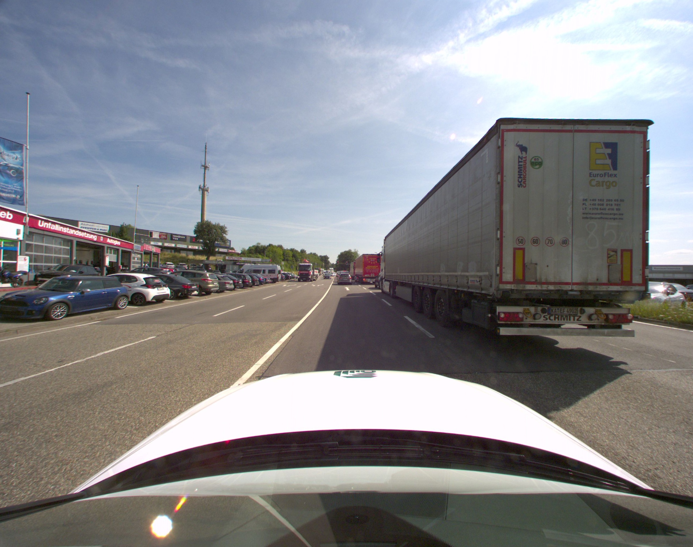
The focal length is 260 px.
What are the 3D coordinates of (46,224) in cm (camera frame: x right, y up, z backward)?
(-2118, 327, -1800)

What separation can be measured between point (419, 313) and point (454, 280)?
366 cm

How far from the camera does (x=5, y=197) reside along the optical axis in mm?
15269

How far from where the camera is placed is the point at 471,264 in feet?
17.2

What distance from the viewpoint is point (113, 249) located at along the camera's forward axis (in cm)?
2941

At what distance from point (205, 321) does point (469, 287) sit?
27.3 ft

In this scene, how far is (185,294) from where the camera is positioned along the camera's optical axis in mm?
15605

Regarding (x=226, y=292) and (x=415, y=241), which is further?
(x=226, y=292)

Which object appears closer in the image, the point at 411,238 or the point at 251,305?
the point at 411,238

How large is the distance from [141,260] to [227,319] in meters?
38.8

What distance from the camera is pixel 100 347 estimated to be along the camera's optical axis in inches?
226

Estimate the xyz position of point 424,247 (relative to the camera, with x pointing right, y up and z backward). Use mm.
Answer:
(2391, 785, -8457)

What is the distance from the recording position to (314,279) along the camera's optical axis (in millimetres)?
46942

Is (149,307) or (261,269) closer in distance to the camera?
(149,307)

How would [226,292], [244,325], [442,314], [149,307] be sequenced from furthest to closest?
[226,292] → [149,307] → [244,325] → [442,314]

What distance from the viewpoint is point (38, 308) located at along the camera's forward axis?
8542mm

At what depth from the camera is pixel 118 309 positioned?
11.5 metres

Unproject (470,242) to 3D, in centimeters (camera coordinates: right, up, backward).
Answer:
(244, 61, -533)

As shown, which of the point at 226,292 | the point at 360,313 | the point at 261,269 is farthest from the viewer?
the point at 261,269

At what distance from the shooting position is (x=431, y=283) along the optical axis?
26.2 ft

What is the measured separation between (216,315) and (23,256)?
1674cm

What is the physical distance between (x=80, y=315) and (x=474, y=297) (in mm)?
13989

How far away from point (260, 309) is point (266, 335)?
5.15 m
